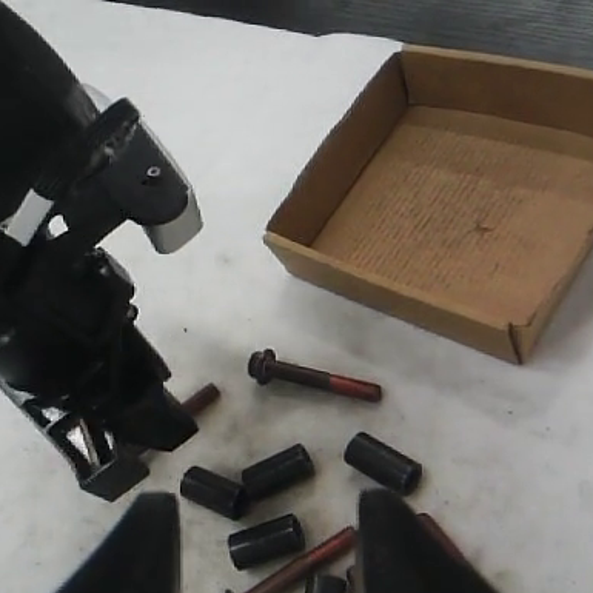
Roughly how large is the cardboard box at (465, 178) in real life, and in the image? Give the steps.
Actual size ~ 15.7 cm
Opposite edges: (385, 312), (535, 64)
Size in the image = sqrt((535 - 385)**2 + (312 - 64)**2) = 290 px
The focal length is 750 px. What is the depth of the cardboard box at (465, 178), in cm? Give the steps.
Depth = focal length * actual size / size in the image = 750 * 15.7 / 290 = 40.6 cm
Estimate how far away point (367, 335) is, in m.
0.414
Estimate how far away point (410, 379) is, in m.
0.391
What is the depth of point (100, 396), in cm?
31.8
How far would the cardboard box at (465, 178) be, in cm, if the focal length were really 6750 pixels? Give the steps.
Depth = focal length * actual size / size in the image = 6750 * 15.7 / 290 = 365.4 cm
